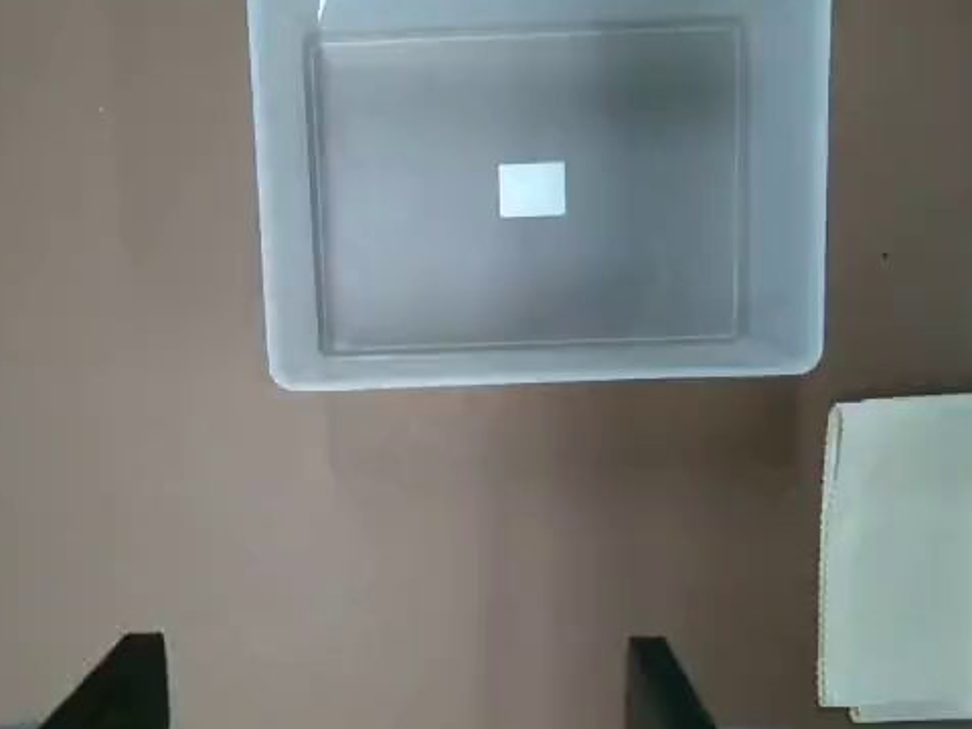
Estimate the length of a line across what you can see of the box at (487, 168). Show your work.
Real size ≈ 32.5 cm
Edges: (260, 179), (824, 154)
Apparent size = √((824 − 260)² + (179 − 154)²) = 565 px
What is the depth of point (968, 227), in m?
0.544
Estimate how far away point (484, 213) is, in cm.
55.1
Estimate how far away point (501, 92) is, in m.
0.539
